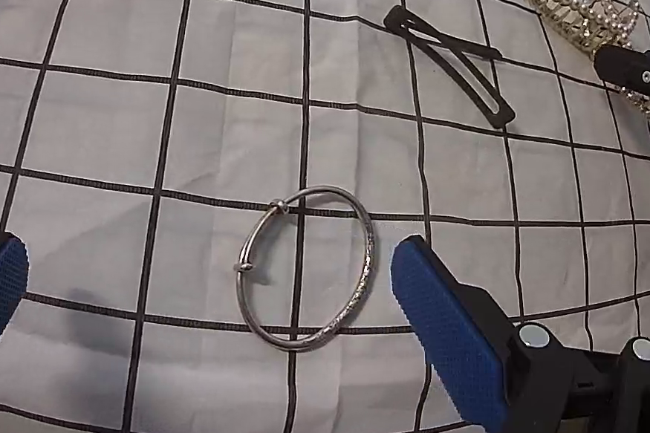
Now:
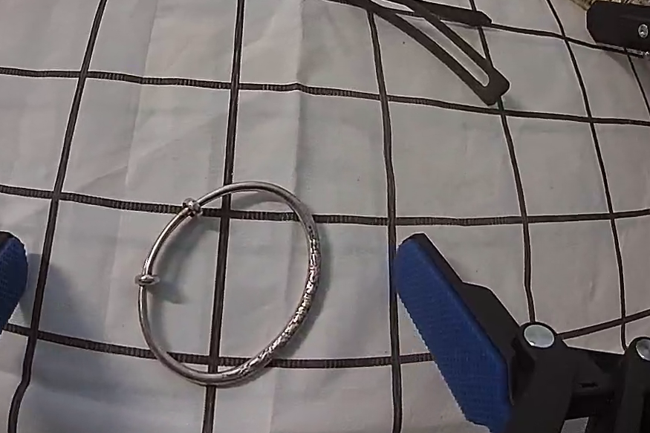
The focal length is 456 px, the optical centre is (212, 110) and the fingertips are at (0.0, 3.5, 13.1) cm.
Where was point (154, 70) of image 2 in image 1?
[237, 82]
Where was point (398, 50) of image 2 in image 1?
[429, 78]
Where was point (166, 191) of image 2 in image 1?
[253, 191]
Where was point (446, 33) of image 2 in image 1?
[467, 65]
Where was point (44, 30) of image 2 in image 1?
[128, 34]
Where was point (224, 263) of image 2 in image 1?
[302, 252]
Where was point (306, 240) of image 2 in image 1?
[363, 233]
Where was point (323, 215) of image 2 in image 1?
[376, 214]
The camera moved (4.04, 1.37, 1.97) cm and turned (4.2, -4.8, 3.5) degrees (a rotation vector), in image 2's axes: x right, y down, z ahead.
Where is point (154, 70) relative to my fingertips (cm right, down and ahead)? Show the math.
Same point in image 1: (237, 82)
Lens distortion: small
Without the rotation = (237, 82) rotated by (-4.2, 4.8, -3.5) degrees = (275, 113)
Disparity in x = 275 - 154 = 121 px
Pixels from centre = 275 - 212 = 63 px
Depth = (focal length × move right - pixels from centre × move ahead) / disparity = (456 × 4.04 - 63 × 1.97) / 121 = (1842.24 - 124.11) / 121 = 1718.13 / 121 = 14.2 cm
Right of the camera = (x - centre x) × depth / focal length = (154 - 212) × 14.2 / 456 = -1.8 cm
Down from the camera = (y - centre y) × depth / focal length = (70 - 110) × 14.2 / 456 = -1.2 cm
From the fingertips = (right, down, depth) - fingertips = (-1.8, -1.2, 14.2) - (0.0, 3.5, 13.1) = (-1.8, -4.7, 1.1) cm
Would the fingertips close on that exact spot? no
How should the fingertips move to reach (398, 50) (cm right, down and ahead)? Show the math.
Same point in image 1: (429, 78)
Lens distortion: too large to triangulate
Depth ≈ 14.7 cm
Right of the camera ≈ 6.4 cm
Down from the camera ≈ -2.1 cm
From the fingertips = (right, down, depth) - fingertips = (6.4, -2.1, 14.7) - (0.0, 3.5, 13.1) = (6.4, -5.6, 1.6) cm
Would the fingertips close on that exact spot? no
